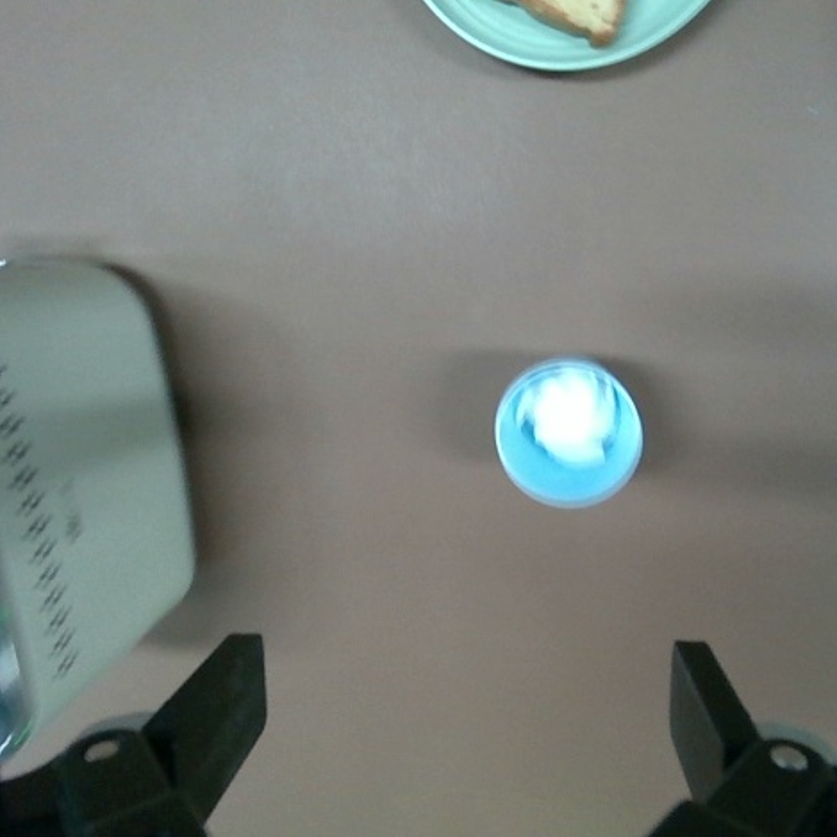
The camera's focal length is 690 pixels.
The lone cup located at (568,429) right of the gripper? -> yes
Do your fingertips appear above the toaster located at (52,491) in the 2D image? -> No.
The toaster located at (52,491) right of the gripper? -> no
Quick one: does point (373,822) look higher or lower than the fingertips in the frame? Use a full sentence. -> In the frame, point (373,822) appears lower than the fingertips.
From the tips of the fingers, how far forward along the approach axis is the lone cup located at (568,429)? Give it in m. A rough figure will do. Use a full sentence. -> The fingertips would come level with the lone cup located at (568,429) after a forward move of 0.26m.
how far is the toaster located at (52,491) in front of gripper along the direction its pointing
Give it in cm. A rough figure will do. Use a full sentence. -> The fingertips would come level with the toaster located at (52,491) after a forward move of 19cm.
